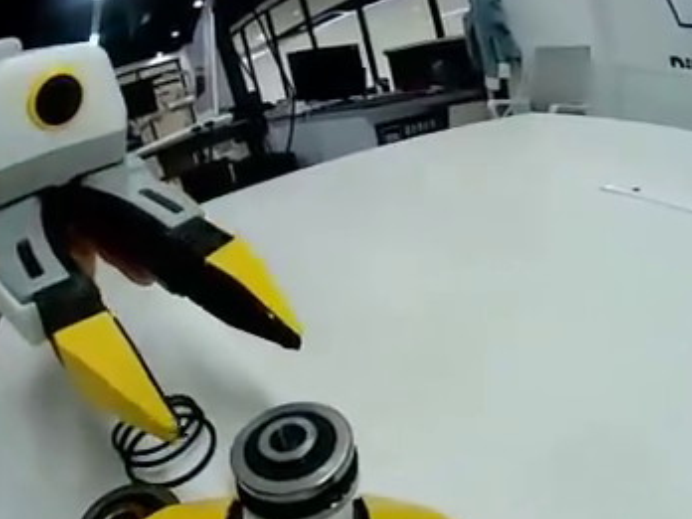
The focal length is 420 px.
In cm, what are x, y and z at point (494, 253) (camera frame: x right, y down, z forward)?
(10.1, -0.6, 27.6)

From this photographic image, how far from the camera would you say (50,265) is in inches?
5.01

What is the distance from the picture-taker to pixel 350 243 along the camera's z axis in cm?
33.8

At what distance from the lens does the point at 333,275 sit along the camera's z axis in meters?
0.287

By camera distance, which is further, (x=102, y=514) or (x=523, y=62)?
(x=523, y=62)

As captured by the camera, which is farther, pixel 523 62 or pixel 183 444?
pixel 523 62

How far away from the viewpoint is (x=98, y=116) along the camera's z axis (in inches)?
6.29

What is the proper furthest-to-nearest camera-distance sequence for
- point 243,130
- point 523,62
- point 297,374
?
point 523,62
point 243,130
point 297,374

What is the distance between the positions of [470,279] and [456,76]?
8.426 ft

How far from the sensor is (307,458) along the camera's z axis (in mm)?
121

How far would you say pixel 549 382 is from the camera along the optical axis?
0.155m

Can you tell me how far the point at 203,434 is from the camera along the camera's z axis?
0.527ft

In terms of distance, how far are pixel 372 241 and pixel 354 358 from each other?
0.153 meters

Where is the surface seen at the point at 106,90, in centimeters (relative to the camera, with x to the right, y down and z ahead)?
(-10.4, -8.0, 15.8)

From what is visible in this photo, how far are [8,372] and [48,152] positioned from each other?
0.207 metres

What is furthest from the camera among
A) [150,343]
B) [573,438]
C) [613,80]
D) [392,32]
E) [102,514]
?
[392,32]

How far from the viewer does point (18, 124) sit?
0.417ft

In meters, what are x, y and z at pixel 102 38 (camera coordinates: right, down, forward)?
(-2.467, -2.472, 3.539)

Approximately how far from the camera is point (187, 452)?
152mm

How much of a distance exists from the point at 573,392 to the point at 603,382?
16 mm

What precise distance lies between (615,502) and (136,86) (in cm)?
368.4

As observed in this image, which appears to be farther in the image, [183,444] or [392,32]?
[392,32]
